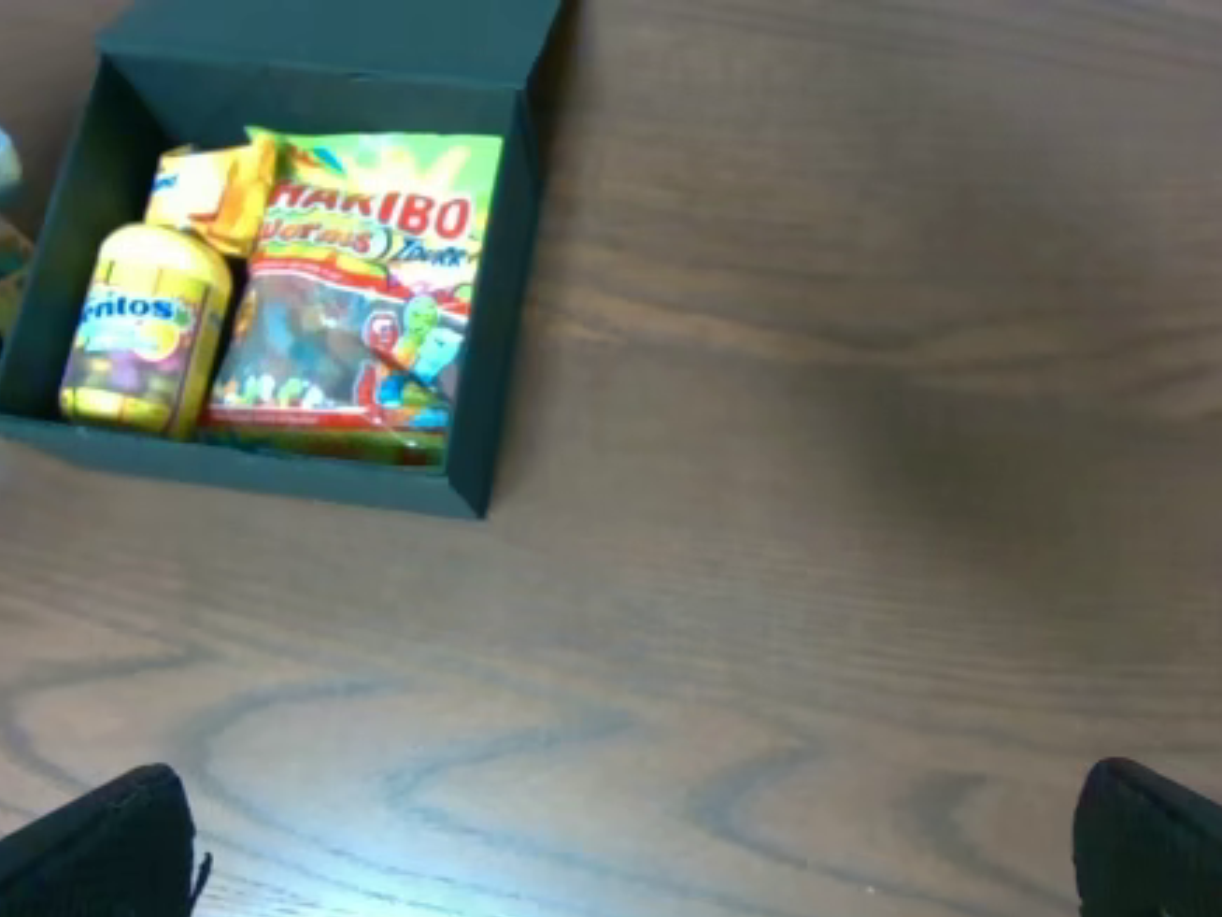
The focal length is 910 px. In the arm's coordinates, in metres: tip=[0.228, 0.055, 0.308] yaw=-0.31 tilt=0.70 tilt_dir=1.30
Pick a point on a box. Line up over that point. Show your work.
Box: at (287, 65)
Spot straight below the gripper: (643, 776)
Offset right in the picture ≈ -0.157 m
Offset up in the picture ≈ 0.301 m
Picture right, in the arm's axes = (cos(yaw), sin(yaw)) = (cos(-0.31), sin(-0.31)) = (0.952, -0.305)
Picture up, in the arm's axes = (-sin(yaw), cos(yaw)) = (0.305, 0.952)
Move = offset right * picture right + offset up * picture up = -0.157 * (0.952, -0.305) + 0.301 * (0.305, 0.952) = (-0.058, 0.334) m
Goal = tip + move = (0.228, 0.055) + (-0.058, 0.334) = (0.170, 0.389) m
Length of the move = sqrt((-0.058)^2 + 0.334^2) = 0.339 m
Lined up to begin with (within 0.02 m)? 0.339 >= 0.02, so no
